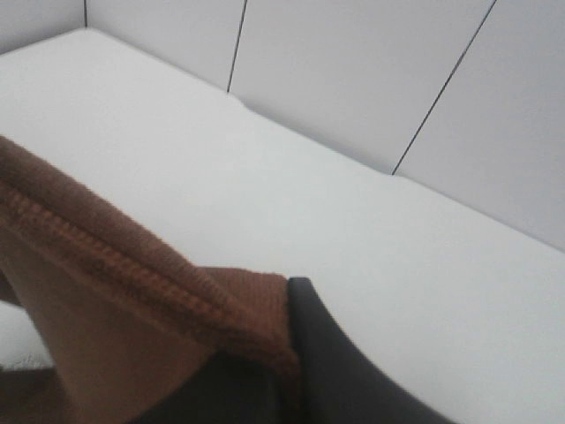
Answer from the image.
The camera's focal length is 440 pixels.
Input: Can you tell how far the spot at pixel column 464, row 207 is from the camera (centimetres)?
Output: Approximately 74.3 cm.
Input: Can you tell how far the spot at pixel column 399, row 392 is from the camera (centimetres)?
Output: Approximately 6.9 cm.
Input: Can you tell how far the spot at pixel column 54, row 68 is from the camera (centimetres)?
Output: Approximately 76.0 cm.
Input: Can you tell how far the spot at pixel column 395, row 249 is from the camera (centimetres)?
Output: Approximately 63.1 cm.
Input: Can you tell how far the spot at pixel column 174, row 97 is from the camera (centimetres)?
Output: Approximately 77.9 cm.
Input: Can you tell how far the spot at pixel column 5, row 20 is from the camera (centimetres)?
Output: Approximately 79.2 cm.
